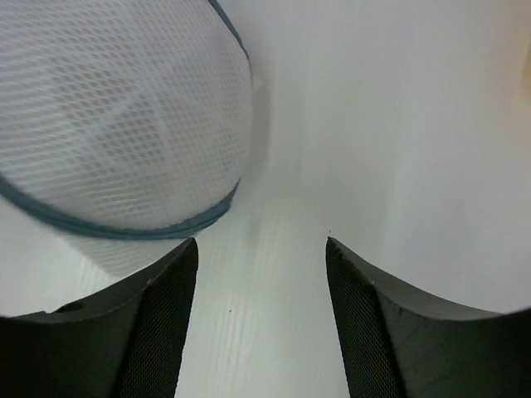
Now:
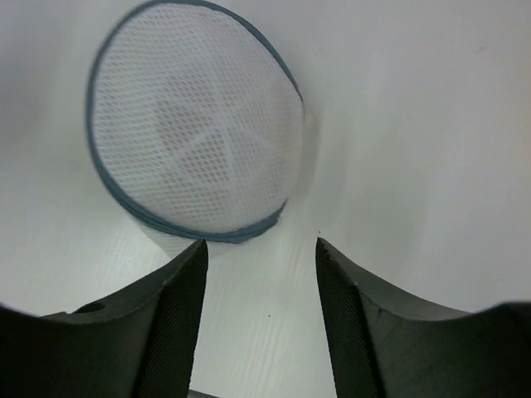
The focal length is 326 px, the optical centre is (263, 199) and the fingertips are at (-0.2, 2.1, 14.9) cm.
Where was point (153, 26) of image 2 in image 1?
out of view
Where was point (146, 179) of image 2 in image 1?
[47, 168]
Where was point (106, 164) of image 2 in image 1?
out of view
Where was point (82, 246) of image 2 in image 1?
out of view
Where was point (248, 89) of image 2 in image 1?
[179, 41]
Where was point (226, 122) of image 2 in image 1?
[155, 85]
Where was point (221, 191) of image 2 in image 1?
[156, 175]
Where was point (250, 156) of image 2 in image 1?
[190, 128]
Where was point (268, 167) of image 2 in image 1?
[214, 142]
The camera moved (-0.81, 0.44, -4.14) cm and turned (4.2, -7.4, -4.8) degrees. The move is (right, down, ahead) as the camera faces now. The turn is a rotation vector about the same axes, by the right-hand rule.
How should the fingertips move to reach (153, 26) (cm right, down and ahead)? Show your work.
In image 1: out of view, so can't triangulate
Depth by eye ≈ 19.2 cm
Right of the camera ≈ -6.6 cm
Down from the camera ≈ -10.4 cm
Offset = (right, down, depth) − fingertips = (-6.6, -10.4, 19.2) − (-0.2, 2.1, 14.9) = (-6.4, -12.5, 4.3) cm
Is that point where the fingertips would close? no
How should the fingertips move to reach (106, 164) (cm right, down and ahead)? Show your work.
In image 1: out of view, so can't triangulate
Depth by eye ≈ 18.6 cm
Right of the camera = (x − centre x) × depth ÷ focal length = (106 − 263) × 18.6 ÷ 326 = -9.0 cm
Down from the camera = (y − centre y) × depth ÷ focal length = (164 − 199) × 18.6 ÷ 326 = -2.0 cm
Offset = (right, down, depth) − fingertips = (-9.0, -2.0, 18.6) − (-0.2, 2.1, 14.9) = (-8.8, -4.1, 3.7) cm
Is that point where the fingertips would close? no
